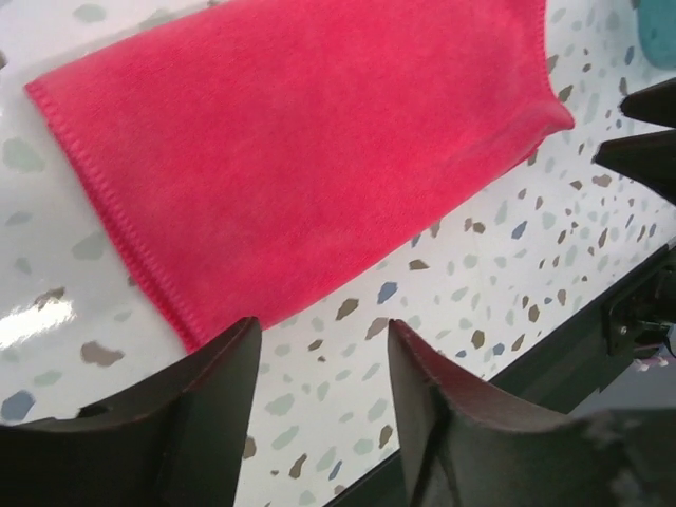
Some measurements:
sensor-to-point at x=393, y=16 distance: 23.2 cm.
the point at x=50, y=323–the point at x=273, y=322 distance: 10.8 cm.
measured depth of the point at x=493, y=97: 27.5 cm.
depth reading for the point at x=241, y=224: 21.8 cm.
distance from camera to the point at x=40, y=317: 19.0 cm.
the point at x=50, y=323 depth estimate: 19.2 cm.
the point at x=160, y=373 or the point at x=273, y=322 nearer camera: The point at x=160, y=373.
